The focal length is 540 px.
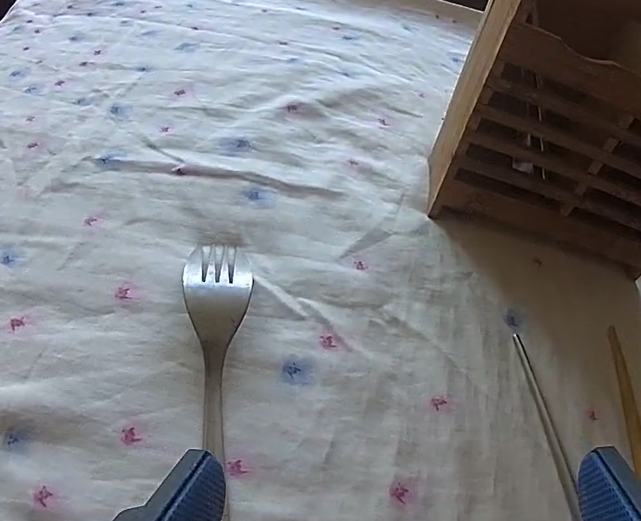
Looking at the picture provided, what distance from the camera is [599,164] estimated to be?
237 mm

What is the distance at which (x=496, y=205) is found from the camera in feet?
0.88

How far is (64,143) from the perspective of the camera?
26.2cm

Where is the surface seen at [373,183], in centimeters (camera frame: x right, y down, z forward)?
(2.8, -4.2, 28.7)

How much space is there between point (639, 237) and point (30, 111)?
0.36 metres

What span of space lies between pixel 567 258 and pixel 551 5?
5.57 inches

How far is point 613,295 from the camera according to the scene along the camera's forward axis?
26.9cm

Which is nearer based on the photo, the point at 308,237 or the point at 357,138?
the point at 308,237

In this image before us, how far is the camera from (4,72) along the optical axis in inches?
11.92

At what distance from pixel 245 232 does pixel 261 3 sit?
282 millimetres

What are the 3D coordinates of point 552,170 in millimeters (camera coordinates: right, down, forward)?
(115, -47, 249)

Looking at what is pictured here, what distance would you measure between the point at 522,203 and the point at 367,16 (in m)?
0.27

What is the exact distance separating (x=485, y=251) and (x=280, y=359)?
128 mm

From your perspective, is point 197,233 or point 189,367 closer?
point 189,367

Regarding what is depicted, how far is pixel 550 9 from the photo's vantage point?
23.7cm

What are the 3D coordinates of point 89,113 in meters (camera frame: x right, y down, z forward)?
(-0.135, -0.086, 0.283)

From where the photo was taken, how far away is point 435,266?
0.826 ft

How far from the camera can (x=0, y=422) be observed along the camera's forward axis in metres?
0.16

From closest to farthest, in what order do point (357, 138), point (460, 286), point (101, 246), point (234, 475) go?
point (234, 475) < point (101, 246) < point (460, 286) < point (357, 138)

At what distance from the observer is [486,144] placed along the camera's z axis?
0.795ft

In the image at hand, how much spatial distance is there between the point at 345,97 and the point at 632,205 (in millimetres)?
189

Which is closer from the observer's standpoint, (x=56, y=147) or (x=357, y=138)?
(x=56, y=147)

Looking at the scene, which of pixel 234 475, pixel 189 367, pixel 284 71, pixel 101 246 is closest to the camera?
pixel 234 475
